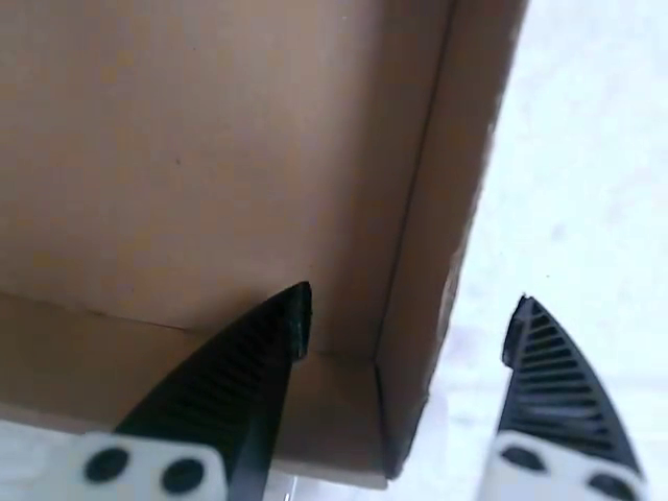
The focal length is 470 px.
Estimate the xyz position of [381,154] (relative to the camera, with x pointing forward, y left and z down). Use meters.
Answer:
(0.144, -0.012, -0.029)

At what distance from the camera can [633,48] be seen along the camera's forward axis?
0.136 metres

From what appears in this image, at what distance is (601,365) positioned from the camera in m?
0.154

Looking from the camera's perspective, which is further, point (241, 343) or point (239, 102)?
point (239, 102)

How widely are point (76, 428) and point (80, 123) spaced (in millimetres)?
88

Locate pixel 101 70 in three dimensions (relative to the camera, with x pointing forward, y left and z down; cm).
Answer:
(14.0, 7.2, -5.4)

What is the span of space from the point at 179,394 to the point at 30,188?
98 mm

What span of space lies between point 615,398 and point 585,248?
5.2 centimetres

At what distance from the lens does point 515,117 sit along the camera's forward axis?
0.140 metres

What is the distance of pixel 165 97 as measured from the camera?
0.463 ft

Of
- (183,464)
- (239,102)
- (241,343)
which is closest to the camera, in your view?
(183,464)

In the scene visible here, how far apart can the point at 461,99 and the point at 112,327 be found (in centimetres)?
12.4

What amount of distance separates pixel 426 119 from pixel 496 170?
26 millimetres

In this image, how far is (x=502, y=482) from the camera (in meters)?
0.071

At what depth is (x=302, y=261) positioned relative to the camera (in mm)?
151

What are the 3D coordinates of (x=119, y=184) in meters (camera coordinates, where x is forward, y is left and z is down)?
(0.147, 0.070, -0.021)

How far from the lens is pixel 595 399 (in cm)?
9.0

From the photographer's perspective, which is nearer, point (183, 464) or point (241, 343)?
point (183, 464)

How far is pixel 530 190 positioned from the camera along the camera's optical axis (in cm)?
14.3

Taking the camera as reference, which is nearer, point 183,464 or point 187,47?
point 183,464

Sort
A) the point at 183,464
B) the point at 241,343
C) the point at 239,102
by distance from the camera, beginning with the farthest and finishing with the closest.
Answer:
the point at 239,102 > the point at 241,343 > the point at 183,464

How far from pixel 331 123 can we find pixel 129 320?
0.092 meters

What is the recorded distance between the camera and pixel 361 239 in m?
0.149
